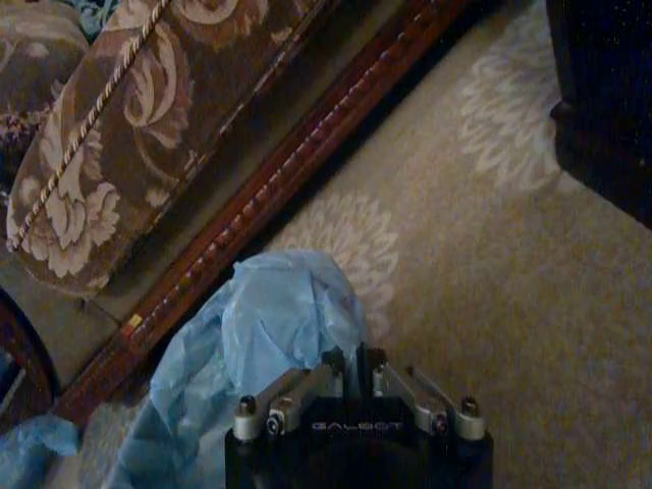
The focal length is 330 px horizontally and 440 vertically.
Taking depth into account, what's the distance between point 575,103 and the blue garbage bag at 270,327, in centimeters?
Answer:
40.2 centimetres
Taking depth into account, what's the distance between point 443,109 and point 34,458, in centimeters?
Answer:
137.4 centimetres
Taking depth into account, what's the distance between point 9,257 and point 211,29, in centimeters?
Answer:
55.0 centimetres
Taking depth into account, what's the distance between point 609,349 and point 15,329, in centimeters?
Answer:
104.5 centimetres
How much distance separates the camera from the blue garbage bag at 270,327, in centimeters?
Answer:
23.2 centimetres
